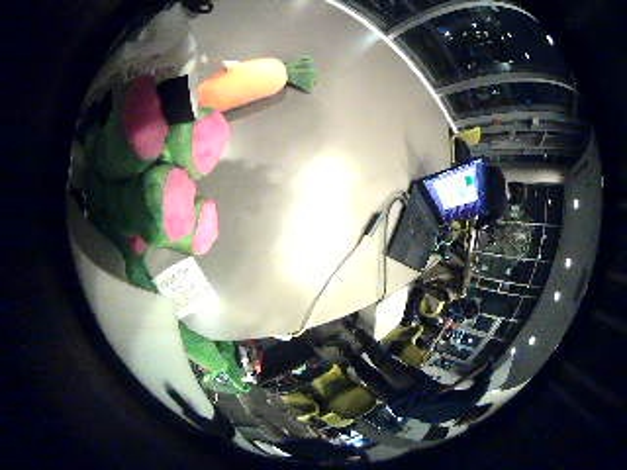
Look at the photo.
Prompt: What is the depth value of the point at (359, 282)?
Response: It's 334 mm away.

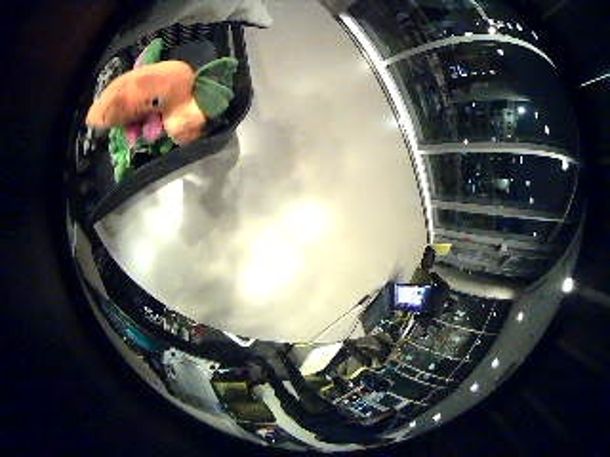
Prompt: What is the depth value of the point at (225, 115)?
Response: It's 169 mm away.

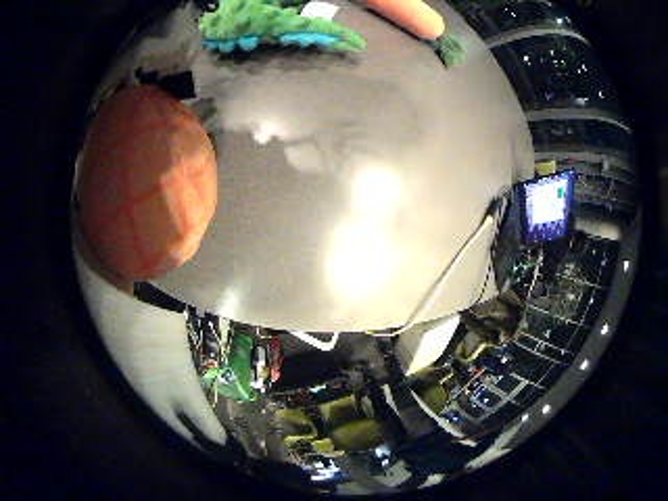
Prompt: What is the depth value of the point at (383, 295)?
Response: It's 178 mm away.

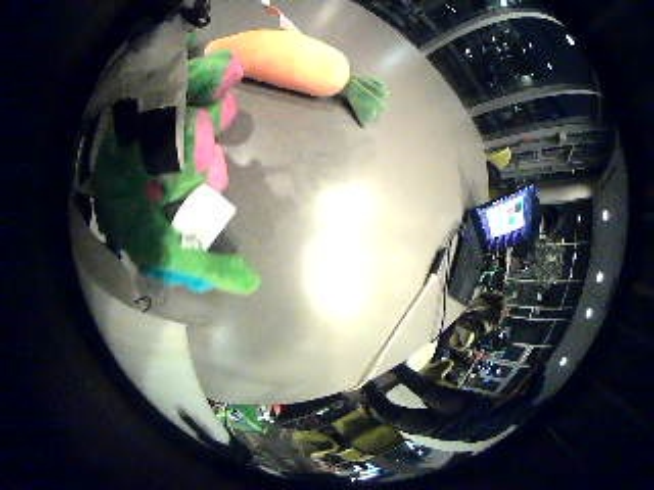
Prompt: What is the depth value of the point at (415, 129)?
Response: It's 278 mm away.

